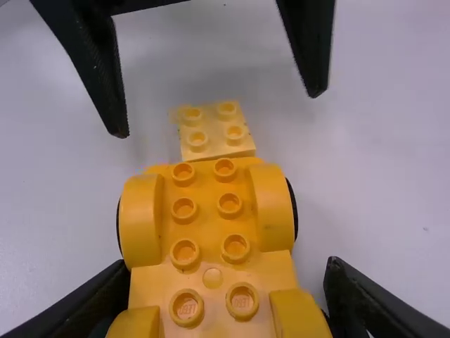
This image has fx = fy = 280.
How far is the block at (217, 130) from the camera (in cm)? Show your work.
Real size ≈ 3.1 cm
Endpoints: (179, 135), (247, 127)
Apparent size = √((247 - 179)² + (135 - 127)²) = 68 px
Distance from the camera = focal length × real size / apparent size = 280 × 3.1 / 68 = 12.8 cm
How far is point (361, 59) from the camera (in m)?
0.193
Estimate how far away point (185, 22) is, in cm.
23.6
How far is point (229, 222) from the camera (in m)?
0.094
